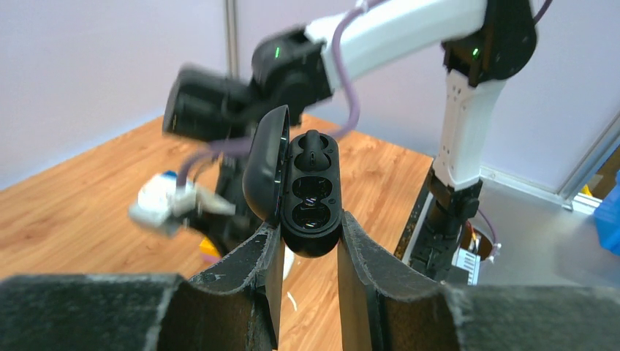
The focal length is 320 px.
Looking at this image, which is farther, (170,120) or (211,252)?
(211,252)

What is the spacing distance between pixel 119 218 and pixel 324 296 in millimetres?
397

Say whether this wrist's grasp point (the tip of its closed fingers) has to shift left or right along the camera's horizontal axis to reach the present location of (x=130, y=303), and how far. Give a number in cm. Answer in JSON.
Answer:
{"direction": "left", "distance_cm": 1.8}

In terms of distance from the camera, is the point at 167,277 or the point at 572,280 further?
the point at 572,280

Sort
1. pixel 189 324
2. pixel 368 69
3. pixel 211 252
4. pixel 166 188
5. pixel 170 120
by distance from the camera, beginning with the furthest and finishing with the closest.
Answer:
pixel 211 252
pixel 368 69
pixel 170 120
pixel 166 188
pixel 189 324

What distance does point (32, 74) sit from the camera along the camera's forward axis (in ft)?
1.930

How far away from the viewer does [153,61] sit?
798 mm

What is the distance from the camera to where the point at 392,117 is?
88.5 cm

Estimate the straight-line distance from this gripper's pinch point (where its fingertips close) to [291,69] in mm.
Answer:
184

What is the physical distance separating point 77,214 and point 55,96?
258 mm

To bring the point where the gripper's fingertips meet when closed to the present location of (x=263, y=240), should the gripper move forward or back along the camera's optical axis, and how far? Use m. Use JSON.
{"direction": "back", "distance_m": 0.047}

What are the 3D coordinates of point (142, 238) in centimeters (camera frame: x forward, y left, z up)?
(54.7, 30.1, -10.3)

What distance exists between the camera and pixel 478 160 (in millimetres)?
488

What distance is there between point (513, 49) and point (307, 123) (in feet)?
2.013

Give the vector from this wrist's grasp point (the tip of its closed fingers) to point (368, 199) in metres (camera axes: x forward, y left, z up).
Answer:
(0.537, -0.115, -0.029)

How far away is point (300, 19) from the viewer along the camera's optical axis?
2.852ft

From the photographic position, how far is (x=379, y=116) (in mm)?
901

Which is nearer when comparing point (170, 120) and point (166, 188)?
point (166, 188)

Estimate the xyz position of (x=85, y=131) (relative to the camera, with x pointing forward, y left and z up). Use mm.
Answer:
(707, 521, 107)

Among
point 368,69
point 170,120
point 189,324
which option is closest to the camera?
point 189,324

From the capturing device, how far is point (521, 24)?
13.02 inches

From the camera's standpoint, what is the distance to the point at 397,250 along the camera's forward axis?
58.7cm

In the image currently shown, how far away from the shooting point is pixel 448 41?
385 millimetres

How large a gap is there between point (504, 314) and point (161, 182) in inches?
11.13

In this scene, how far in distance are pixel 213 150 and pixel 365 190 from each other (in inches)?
17.95

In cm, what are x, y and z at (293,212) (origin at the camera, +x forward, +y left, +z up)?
(12.1, 0.8, -1.3)
